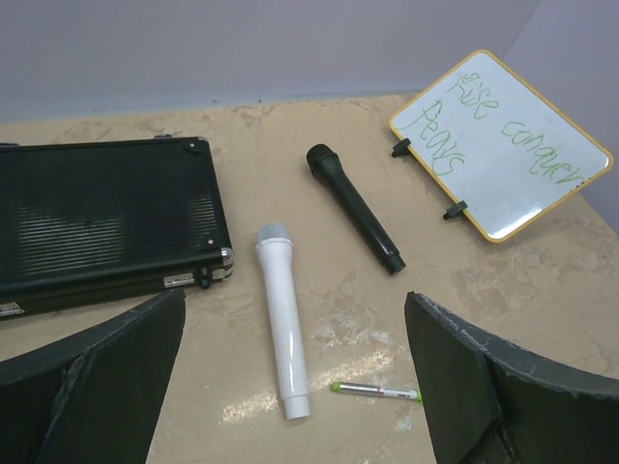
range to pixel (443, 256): 57.1 cm
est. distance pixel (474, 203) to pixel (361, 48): 36.0 cm
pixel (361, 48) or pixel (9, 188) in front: Pixel (9, 188)
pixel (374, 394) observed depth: 43.3 cm
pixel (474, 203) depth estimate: 60.0 cm
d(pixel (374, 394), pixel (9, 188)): 47.4 cm
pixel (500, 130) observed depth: 61.1 cm
